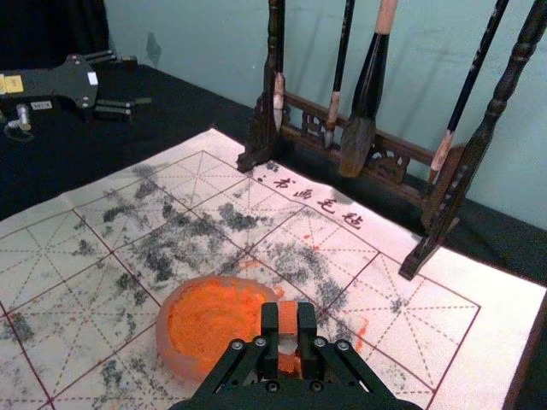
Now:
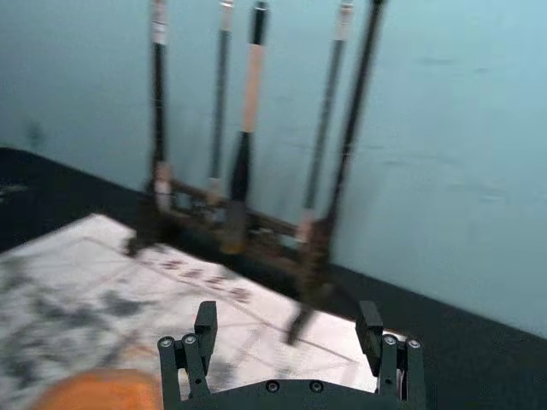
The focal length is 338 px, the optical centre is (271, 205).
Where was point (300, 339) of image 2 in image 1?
[418, 274]
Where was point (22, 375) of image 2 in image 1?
[161, 269]
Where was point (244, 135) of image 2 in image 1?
[382, 38]
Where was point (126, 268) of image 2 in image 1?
[240, 183]
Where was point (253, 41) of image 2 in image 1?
out of view
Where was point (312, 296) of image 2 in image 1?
[437, 231]
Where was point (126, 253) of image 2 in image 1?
[240, 168]
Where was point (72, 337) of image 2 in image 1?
[197, 243]
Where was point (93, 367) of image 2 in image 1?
[216, 272]
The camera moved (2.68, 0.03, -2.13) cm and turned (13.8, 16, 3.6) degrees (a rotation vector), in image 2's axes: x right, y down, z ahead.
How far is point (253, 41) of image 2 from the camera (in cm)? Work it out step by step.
Match in image 1: out of view, so can't triangulate
Estimated depth ≈ 30.4 cm
